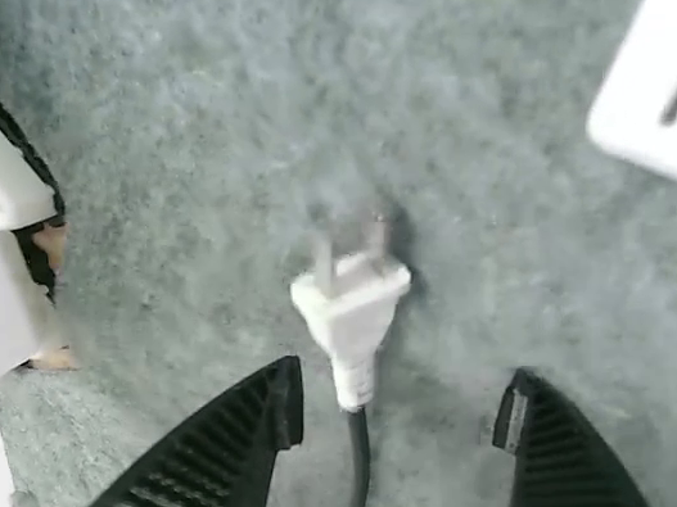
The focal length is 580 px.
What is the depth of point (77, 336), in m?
0.22
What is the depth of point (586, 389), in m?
0.12
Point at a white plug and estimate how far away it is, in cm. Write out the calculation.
Pixel: (346, 299)
Edges: (312, 335), (405, 293)
Size in the image = sqrt((405 - 312)^2 + (335 - 293)^2) = 102 px
Physical size: about 2.3 cm
Distance = focal length * physical size / size in the image = 580 * 2.3 / 102 = 13.1 cm
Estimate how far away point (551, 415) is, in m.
0.11
